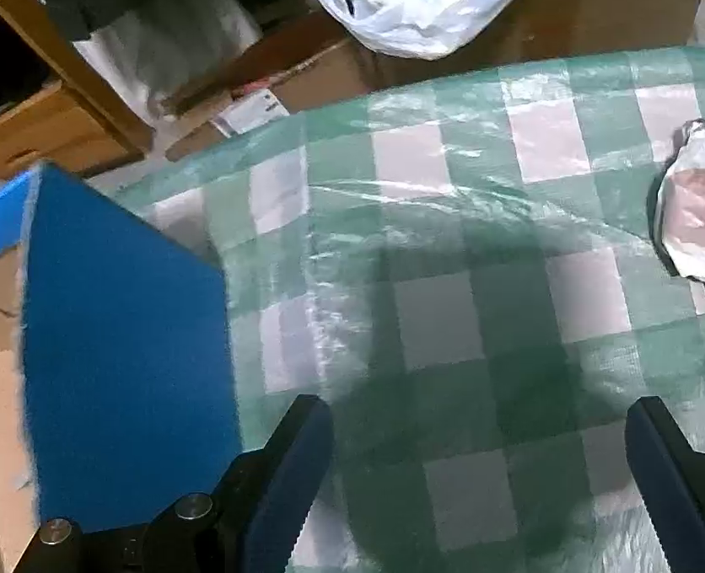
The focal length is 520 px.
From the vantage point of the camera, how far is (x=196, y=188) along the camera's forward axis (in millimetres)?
247

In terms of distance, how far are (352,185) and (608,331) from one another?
12.0 centimetres

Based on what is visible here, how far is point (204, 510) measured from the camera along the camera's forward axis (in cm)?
8.0

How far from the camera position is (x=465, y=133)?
21.0cm

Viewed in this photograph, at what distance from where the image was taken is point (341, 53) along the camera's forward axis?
538 mm

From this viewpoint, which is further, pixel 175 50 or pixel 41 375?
pixel 175 50

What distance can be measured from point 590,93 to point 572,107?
0.011m

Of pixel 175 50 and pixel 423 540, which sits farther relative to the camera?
pixel 175 50

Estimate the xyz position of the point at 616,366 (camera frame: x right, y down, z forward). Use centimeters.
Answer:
(10.0, 3.2, 17.8)

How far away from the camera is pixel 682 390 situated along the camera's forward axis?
0.554 ft

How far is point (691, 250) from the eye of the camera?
163 millimetres

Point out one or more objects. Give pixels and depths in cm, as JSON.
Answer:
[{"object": "white plastic bag", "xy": [419, 9], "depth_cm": 32.5}, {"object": "blue-sided cardboard box", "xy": [125, 338], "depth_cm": 15.7}]

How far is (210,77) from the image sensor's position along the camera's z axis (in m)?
0.646

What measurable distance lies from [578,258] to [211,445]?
0.161 meters

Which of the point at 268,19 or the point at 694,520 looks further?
the point at 268,19

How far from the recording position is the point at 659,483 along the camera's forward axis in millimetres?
79

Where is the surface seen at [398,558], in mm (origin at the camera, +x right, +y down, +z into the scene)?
(12, 100, 172)

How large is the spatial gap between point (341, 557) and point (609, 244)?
16.3 cm
